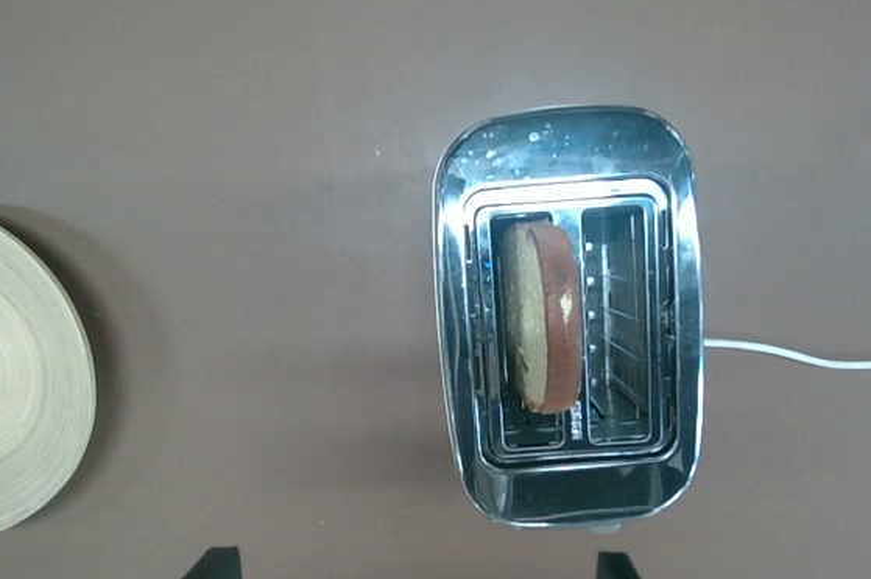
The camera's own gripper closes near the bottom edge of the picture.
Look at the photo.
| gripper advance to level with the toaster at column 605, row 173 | 7.4 inches |
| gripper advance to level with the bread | 5.9 inches |
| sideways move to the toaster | 3.6 inches right |
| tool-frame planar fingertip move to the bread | 2.0 inches right, 2.8 inches up |
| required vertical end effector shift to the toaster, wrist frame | 5.3 inches up |
